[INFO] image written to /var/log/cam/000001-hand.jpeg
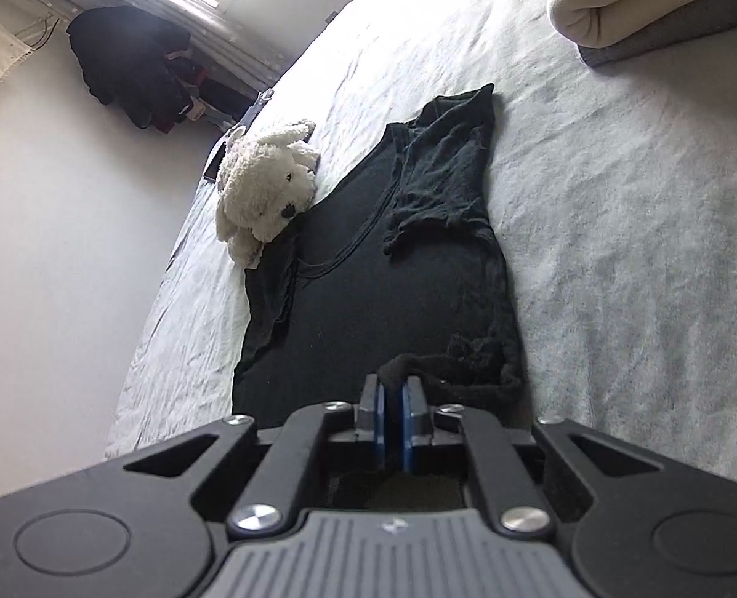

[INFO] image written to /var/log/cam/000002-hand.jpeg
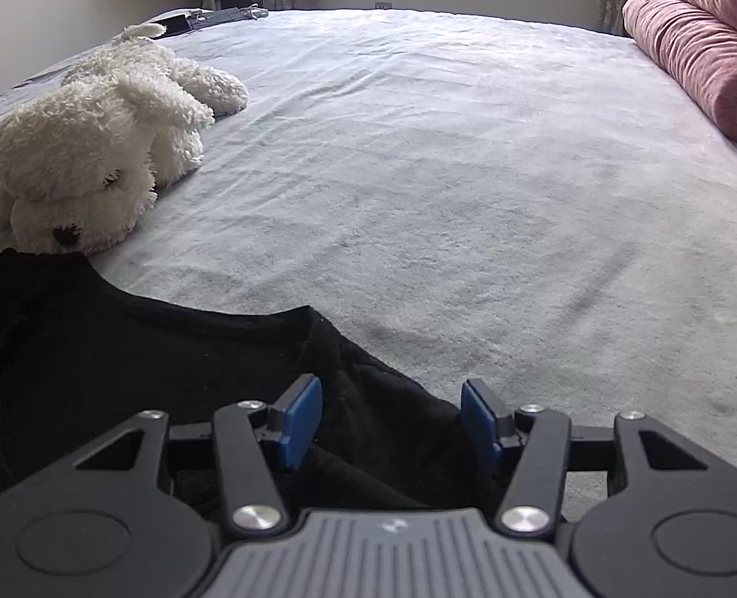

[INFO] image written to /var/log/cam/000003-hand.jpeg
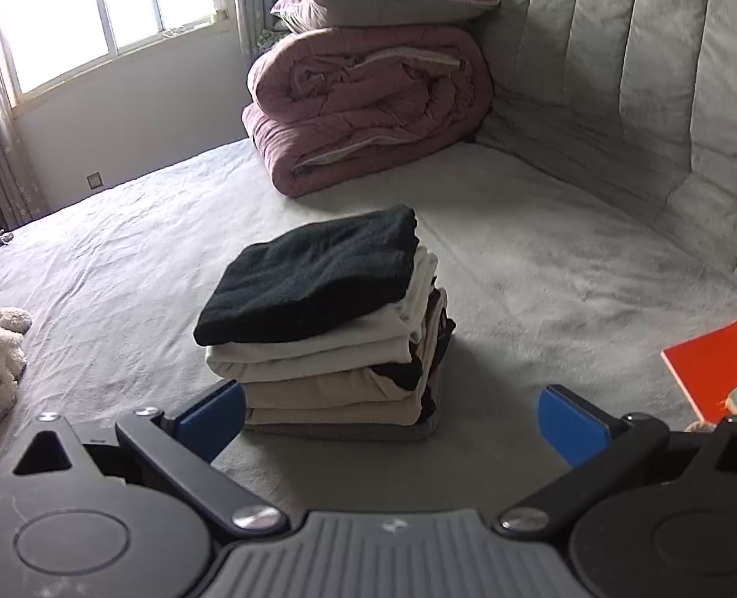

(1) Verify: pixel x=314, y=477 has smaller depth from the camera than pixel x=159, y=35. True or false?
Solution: True.
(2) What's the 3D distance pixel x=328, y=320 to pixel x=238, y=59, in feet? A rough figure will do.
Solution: It comes to 8 feet.
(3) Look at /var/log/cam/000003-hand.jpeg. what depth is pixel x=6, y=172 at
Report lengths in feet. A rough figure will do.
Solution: Its depth is about 6 feet.
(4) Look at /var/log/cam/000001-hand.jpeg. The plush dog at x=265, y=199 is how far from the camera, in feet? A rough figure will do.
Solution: 2 feet.
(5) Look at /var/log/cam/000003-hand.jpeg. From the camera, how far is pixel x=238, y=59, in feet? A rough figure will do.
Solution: It's 7 feet away.
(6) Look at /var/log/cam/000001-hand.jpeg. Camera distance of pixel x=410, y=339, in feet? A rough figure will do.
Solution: 1 foot from the camera.
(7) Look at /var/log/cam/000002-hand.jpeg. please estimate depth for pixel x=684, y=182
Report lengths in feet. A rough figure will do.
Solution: Roughly 1 foot.
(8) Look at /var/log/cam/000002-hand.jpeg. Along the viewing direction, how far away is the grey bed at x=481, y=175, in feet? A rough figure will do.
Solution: 1 foot from the camera.
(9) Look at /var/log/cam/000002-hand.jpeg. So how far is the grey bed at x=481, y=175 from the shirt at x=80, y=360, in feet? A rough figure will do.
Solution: Around 1 foot, point to point.
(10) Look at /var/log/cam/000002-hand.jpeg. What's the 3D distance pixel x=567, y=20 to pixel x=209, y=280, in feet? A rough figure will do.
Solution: They're about 7 feet apart.
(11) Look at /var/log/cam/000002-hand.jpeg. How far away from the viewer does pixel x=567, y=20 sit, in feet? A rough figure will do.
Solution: Pixel x=567, y=20 sits about 5 feet away.
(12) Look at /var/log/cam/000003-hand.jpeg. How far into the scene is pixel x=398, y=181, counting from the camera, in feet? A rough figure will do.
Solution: Close to 3 feet.
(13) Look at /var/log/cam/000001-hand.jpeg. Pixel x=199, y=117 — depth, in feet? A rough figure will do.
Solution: It's roughly 8 feet from the lens.
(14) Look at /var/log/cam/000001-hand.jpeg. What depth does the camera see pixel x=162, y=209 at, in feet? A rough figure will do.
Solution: Roughly 7 feet.
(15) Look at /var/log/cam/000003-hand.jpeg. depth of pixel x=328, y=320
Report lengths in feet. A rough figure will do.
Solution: Looks like 1 foot.
